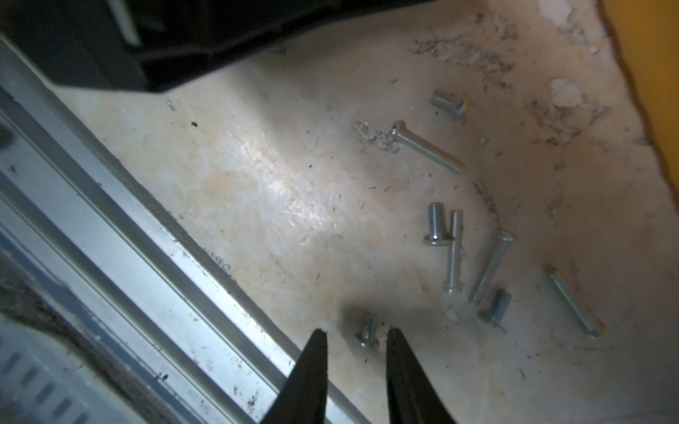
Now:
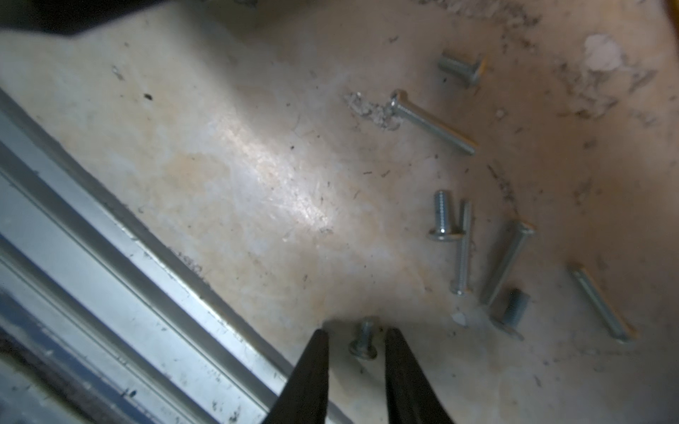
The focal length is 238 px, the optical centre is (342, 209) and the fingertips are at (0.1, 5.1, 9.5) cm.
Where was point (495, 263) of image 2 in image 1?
[482, 266]
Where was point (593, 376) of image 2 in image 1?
[572, 370]
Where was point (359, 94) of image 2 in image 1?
[366, 124]
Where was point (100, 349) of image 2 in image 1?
[139, 337]
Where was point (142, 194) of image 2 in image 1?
[184, 203]
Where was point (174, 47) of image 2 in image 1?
[218, 85]
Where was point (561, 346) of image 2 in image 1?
[542, 341]
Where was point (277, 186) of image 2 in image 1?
[296, 198]
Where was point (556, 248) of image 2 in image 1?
[533, 254]
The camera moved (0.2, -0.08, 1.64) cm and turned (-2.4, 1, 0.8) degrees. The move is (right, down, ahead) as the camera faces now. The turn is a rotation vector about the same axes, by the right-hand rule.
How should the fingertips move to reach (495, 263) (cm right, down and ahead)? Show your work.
Same point in image 1: (482, 266)
Lens distortion: small
Corrected for the turn = (482, 266) rotated by (2.4, -1, -0.8) degrees = (476, 253)
Shift in x = 476 − 495 = -19 px
Pixels from centre = 476 − 342 = 134 px
Depth = (focal length × move right − pixels from centre × move ahead) ÷ shift = (238 × 0.2 − 134 × 1.64) ÷ (-19) = (47.6 − 219.76) ÷ (-19) = -172.16 ÷ (-19) = 9.1 cm
Right of the camera ≈ 5.8 cm
Down from the camera ≈ 1.9 cm
From the fingertips = (right, down, depth) − fingertips = (5.8, 1.9, 9.1) − (0.1, 5.1, 9.5) = (5.7, -3.2, -0.4) cm
Between the fingers? no
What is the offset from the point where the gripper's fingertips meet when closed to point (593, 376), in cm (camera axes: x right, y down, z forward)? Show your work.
Same point in image 1: (572, 370)
Lens distortion: small
Corrected for the turn = (572, 370) rotated by (2.4, -1, -0.8) degrees = (560, 350)
Shift in x = 560 − 593 = -33 px
Pixels from centre = 560 − 342 = 218 px
Depth = (focal length × move right − pixels from centre × move ahead) ÷ shift = (238 × 0.2 − 218 × 1.64) ÷ (-33) = (47.6 − 357.52) ÷ (-33) = -309.92 ÷ (-33) = 9.4 cm
Right of the camera ≈ 9.9 cm
Down from the camera ≈ 6.2 cm
From the fingertips = (right, down, depth) − fingertips = (9.9, 6.2, 9.4) − (0.1, 5.1, 9.5) = (9.8, 1.1, -0.1) cm
Between the fingers? no
